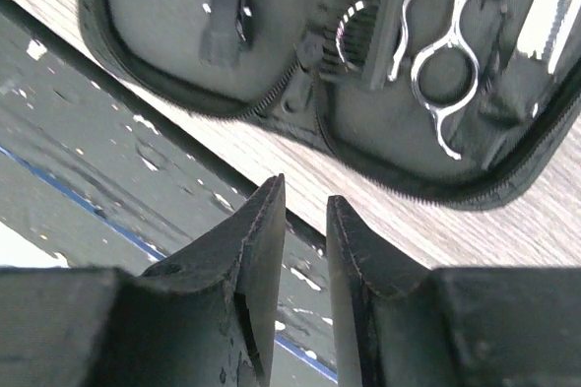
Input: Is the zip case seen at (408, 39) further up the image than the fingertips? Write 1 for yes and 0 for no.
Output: 1
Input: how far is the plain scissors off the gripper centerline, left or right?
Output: Right 2.2 in
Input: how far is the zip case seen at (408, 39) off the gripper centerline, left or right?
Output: Right 1.6 in
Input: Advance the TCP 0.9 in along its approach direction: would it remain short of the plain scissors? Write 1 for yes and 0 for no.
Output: 1
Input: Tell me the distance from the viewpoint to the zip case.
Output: About 6.2 in
